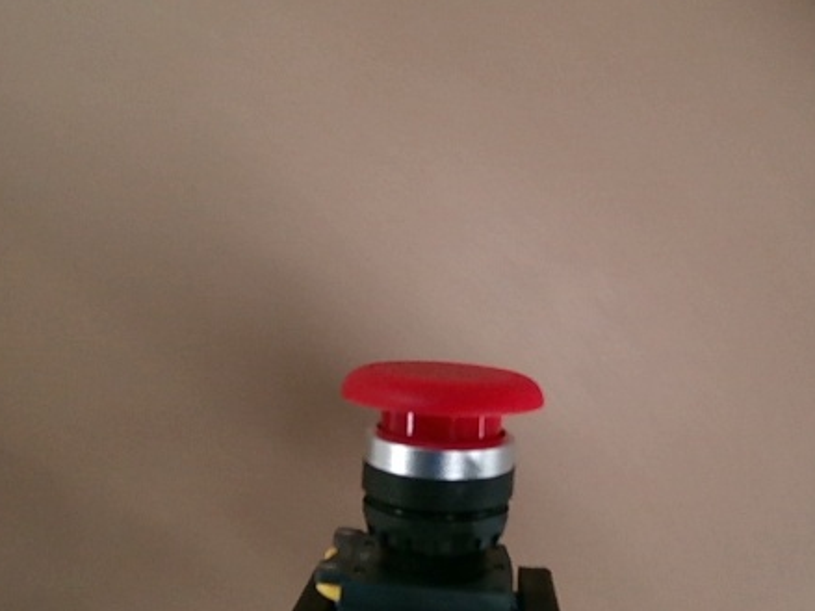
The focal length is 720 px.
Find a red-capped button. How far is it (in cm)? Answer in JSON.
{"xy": [435, 403], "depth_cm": 13.0}
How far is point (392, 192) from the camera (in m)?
0.366
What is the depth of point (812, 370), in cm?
38.7
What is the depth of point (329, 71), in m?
0.361
